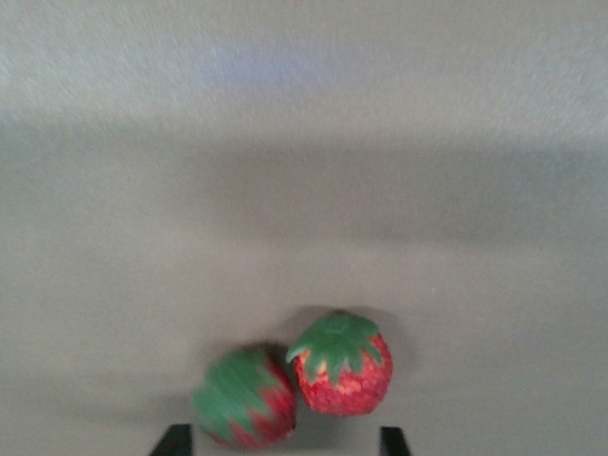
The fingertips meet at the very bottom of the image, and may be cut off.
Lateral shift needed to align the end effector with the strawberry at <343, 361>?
For the strawberry at <343, 361>: 17mm to the right.

